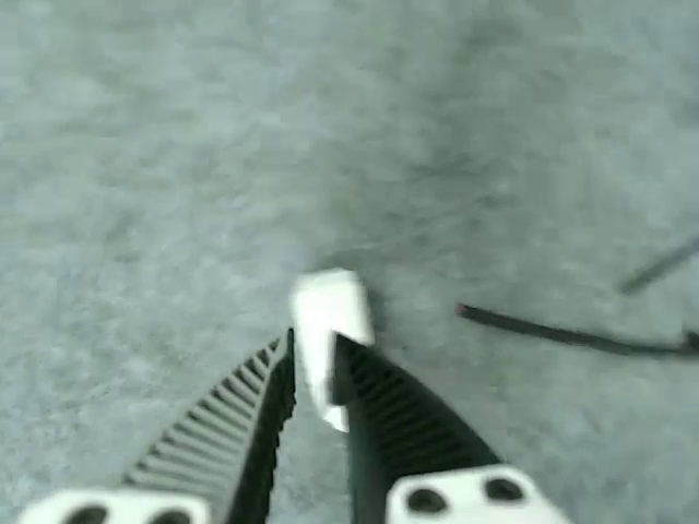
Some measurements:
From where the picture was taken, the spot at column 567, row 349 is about 8 inches away.
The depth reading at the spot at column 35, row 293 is 7 inches.
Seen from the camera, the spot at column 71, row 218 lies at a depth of 7 inches.
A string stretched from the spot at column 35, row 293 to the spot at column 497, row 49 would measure 8 inches.
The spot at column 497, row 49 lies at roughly 7 inches from the camera.
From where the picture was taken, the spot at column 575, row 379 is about 8 inches away.
